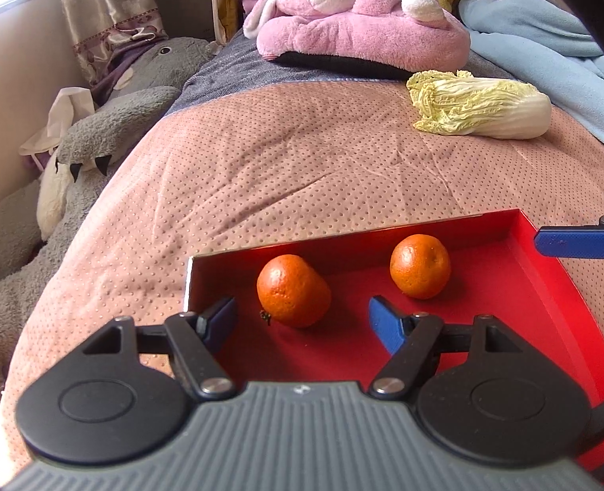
Operator: Estimate the distance between the camera and the point at (203, 112). Answer in a sentence.
Robot: The camera is 32 cm from the point at (203, 112).
Operator: Judging by depth only, is the point at (477, 335) nearer to the viewer than the point at (130, 157)? (Y/N)
Robot: Y
Operator: what is distance of the point at (144, 172) to the camera
Answer in a sentence.
Robot: The point at (144, 172) sits about 25 cm away.
Operator: Does the point at (455, 283) lie beyond 9 cm of the camera? (Y/N)
Robot: Y
Operator: camera to the point at (496, 10) distance pls
Answer in a sentence.
Robot: It's about 48 cm away.
Operator: What is the true 3D distance from the point at (203, 112) to the point at (455, 283)? Tell me briefly.
Robot: Roughly 33 cm in a straight line.
Operator: Give me the range from the camera to the point at (250, 271). Tell me briefly.
Robot: Maybe 17 cm.
Operator: If I drew a straight line from the point at (496, 10) to the point at (477, 335), how long would it be? Tell me briefly.
Robot: Best guess: 92 cm.
